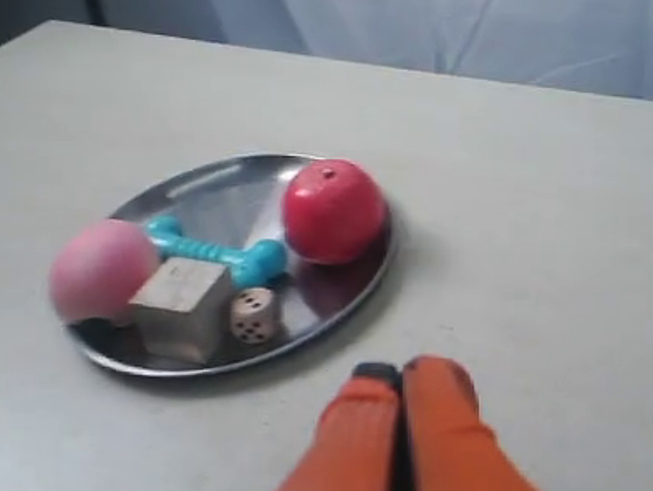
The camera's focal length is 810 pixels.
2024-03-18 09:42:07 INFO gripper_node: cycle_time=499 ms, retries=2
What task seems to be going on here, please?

Picking or placing small objects

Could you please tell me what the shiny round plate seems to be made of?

It seems to be made of metal, such as stainless steel.

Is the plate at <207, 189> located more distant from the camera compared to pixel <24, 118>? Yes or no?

no

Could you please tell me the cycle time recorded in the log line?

The recorded cycle time is 499 ms.

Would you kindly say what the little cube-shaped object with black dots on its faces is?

It is a die.

